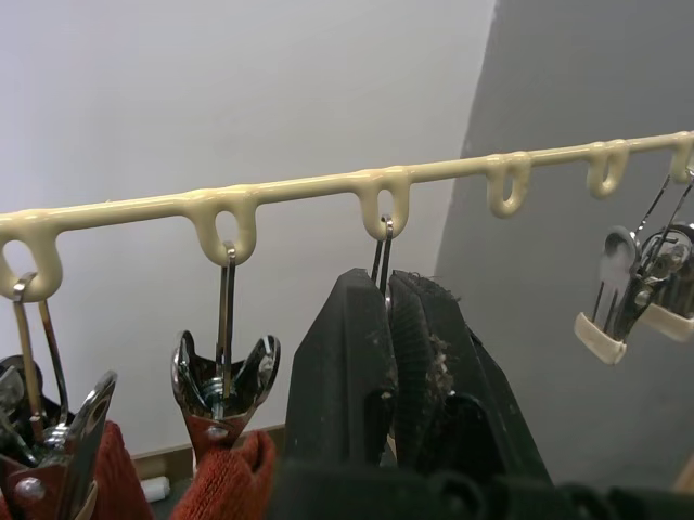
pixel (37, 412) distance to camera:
12.9 cm
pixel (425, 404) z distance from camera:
6.6 cm
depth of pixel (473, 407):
6.3 cm
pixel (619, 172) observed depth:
17.2 cm
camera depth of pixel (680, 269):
19.7 cm
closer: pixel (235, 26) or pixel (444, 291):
Pixel (444, 291)
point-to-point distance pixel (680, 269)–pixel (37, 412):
26.6 cm
